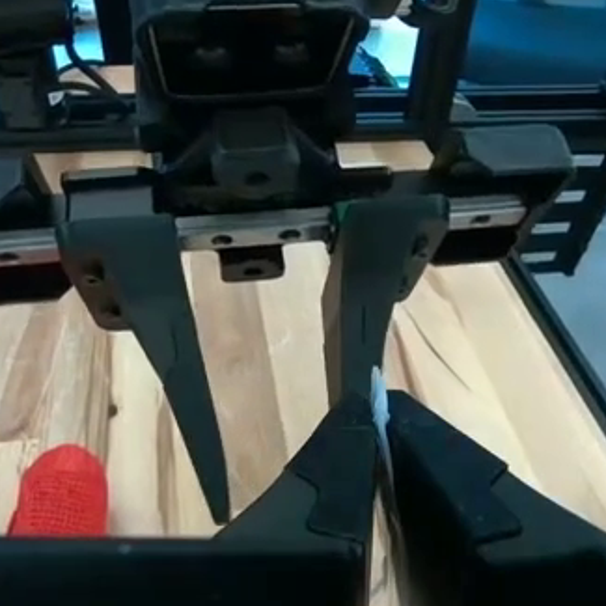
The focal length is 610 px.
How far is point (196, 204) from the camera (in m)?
0.178
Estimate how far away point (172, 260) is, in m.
0.159
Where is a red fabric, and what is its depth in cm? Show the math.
Pixel: (62, 508)
Edges: (19, 491), (107, 491)
Apparent size = 107 - 19 = 88 px
True size ~ 3.7 cm
Depth = focal length * true size / apparent size = 610 * 3.7 / 88 = 25.6 cm
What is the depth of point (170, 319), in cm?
16.1
